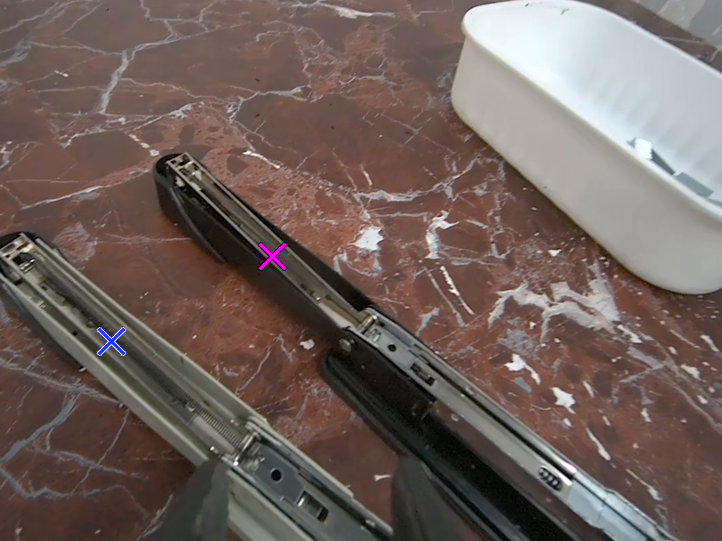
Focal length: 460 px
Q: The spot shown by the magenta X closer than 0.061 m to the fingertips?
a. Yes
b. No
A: b.
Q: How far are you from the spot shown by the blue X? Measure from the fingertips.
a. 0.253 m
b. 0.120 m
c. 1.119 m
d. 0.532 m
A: b.
